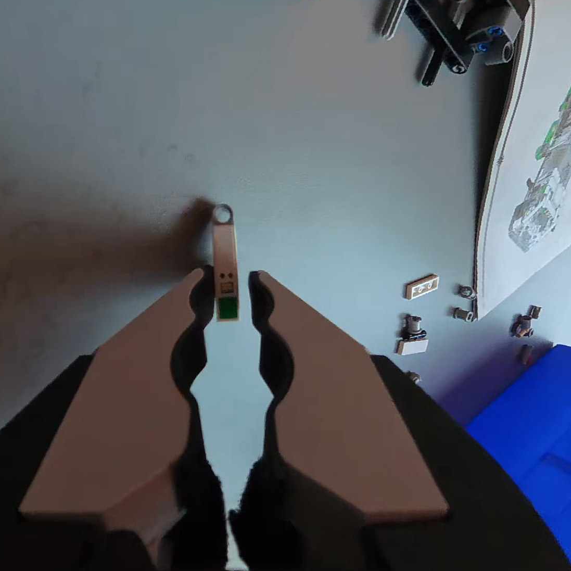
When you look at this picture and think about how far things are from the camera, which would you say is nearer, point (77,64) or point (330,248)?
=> Point (77,64)
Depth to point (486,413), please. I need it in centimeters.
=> 34.2 cm
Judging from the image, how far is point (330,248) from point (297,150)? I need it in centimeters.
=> 4.6 cm
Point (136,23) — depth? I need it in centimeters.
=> 11.8 cm
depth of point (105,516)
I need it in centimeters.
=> 5.8 cm
